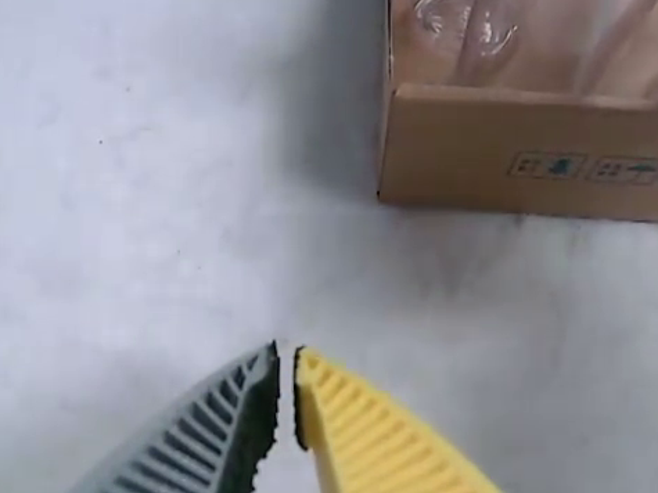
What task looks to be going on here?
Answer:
Probably picking from or placing into a box
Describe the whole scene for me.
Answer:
A gripper with one grey and one yellow ribbed finger points in from the bottom over a pale, mostly empty surface. An open cardboard box sits at the upper right, with clear, shiny plastic-looking material inside and small printed symbols on its side.
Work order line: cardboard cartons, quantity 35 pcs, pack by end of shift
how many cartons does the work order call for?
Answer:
35 pcs
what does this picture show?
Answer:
A grey and yellow gripper above a whitish surface, with an open cardboard box in the upper right corner.
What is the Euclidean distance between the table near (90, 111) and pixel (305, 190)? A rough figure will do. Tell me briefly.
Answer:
As the crow flies, the table near (90, 111) to pixel (305, 190) is 8 cm.
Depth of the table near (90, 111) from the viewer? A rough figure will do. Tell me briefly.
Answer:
Looking through the camera, the table near (90, 111) is about 21 cm away.
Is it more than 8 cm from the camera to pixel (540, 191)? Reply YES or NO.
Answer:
YES
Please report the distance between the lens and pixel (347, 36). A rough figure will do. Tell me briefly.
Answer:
The distance between the lens and pixel (347, 36) is 23 cm.
